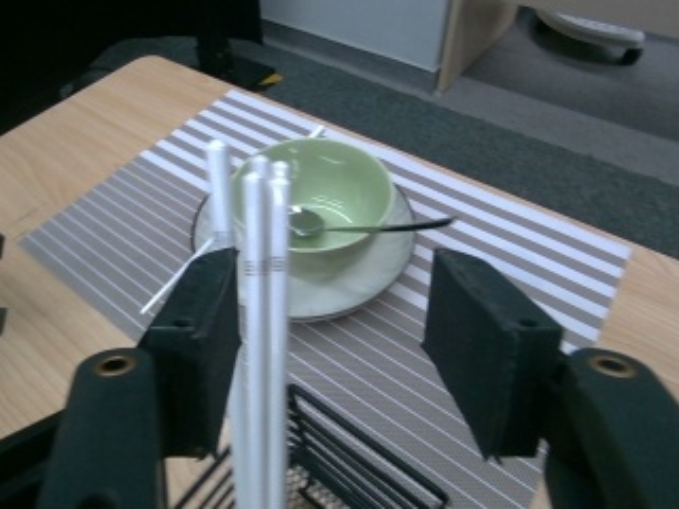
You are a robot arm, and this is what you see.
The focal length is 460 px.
farther item, the chopsticks seen at (259, 319) vs pixel (300, 41):
pixel (300, 41)
pixel (351, 393) range from camera (cm):
31.7
depth of pixel (20, 469) (cm):
5.6
farthest of pixel (450, 83) and pixel (351, 255):
pixel (450, 83)
distance from camera to pixel (544, 194) (cm):
128.3
pixel (571, 331) depth (from camera) (cm):
35.1
